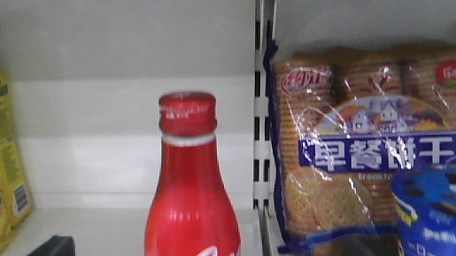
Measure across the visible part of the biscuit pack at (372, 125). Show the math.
True size ≈ 15.8 cm
Opposite edges: (369, 51), (378, 234)
Size in pixels = sqrt((378 - 369)^2 + (234 - 51)^2) = 183 px
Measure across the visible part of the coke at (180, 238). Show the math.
True size ≈ 4.8 cm
Opposite edges: (145, 238), (239, 238)
Size in pixels = 239 - 145 = 94 px
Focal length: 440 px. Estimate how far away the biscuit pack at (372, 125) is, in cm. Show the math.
Distance = focal length * true size / size in pixels = 440 * 15.8 / 183 = 38.0 cm
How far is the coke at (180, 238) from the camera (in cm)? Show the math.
Distance = focal length * true size / size in pixels = 440 * 4.8 / 94 = 22.5 cm
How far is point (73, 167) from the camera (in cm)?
50.6
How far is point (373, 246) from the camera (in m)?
0.109
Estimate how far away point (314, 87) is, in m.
0.381
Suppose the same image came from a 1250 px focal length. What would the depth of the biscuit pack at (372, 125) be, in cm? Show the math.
Distance = focal length * true size / size in pixels = 1250 * 15.8 / 183 = 107.9 cm
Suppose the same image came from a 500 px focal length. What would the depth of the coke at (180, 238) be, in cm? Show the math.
Distance = focal length * true size / size in pixels = 500 * 4.8 / 94 = 25.5 cm
